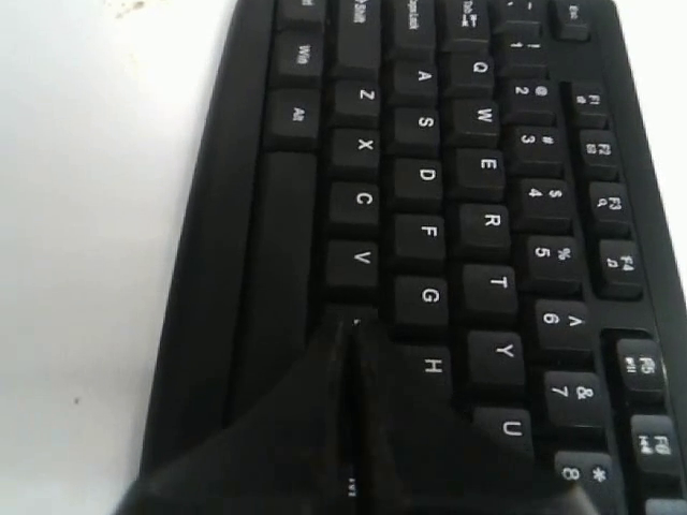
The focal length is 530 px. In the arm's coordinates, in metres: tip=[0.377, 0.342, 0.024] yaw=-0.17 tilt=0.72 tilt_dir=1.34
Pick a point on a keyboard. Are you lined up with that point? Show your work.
Keyboard: pixel (427, 166)
Spot straight below the gripper: (344, 388)
Offset right in the image ≈ 0.025 m
Offset up in the image ≈ 0.066 m
Image right, in the arm's axes = (cos(yaw), sin(yaw)) = (cos(-0.17), sin(-0.17)) = (0.986, -0.169)
Image up, in the arm's axes = (-sin(yaw), cos(yaw)) = (0.169, 0.986)
Move = offset right × image right + offset up × image up = 0.025 × (0.986, -0.169) + 0.066 × (0.169, 0.986) = (0.036, 0.061) m
New position = tip + move = (0.377, 0.342) + (0.036, 0.061) = (0.413, 0.403) m
Length of the move = √(0.036² + 0.061²) = 0.071 m
Lined up (within 0.02 m)? 0.071 ≥ 0.02, so no
